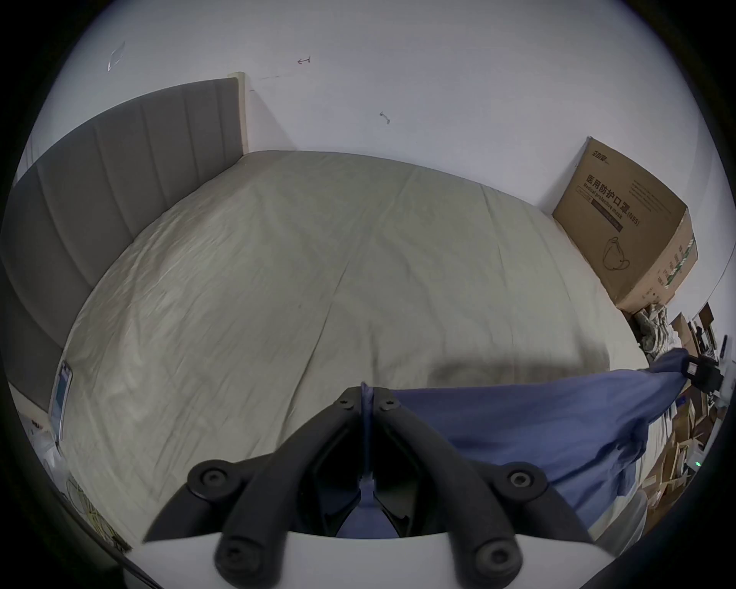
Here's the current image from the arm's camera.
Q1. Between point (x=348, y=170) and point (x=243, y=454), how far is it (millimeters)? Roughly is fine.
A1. 722 mm

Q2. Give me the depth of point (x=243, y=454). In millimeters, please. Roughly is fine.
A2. 155 mm

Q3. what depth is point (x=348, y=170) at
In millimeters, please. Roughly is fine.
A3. 614 mm

